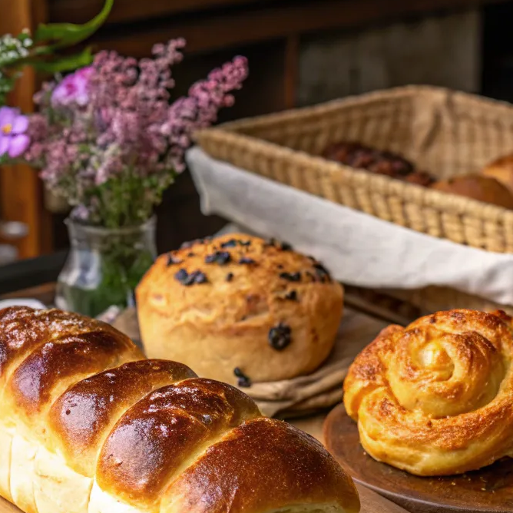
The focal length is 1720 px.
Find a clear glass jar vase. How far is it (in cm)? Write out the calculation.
Pixel: (104, 266)
Edges: (59, 307), (155, 218)
Size in pixels = sqrt((155 - 59)^2 + (307 - 218)^2) = 131 px
True size: about 8.9 cm
Depth = focal length * true size / size in pixels = 1720 * 8.9 / 131 = 116.9 cm
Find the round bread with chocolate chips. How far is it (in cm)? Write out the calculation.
Pixel: (239, 309)
Edges: (137, 302), (339, 317)
Size in pixels = sqrt((339 - 137)^2 + (317 - 302)^2) = 203 px
True size: about 12.7 cm
Depth = focal length * true size / size in pixels = 1720 * 12.7 / 203 = 107.6 cm
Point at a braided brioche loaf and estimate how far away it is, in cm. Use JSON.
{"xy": [137, 458], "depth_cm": 86.3}
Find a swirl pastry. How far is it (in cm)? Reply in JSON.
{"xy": [441, 392], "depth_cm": 93.9}
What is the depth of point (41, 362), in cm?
93.6
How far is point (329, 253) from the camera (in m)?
1.222
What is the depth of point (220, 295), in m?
1.070
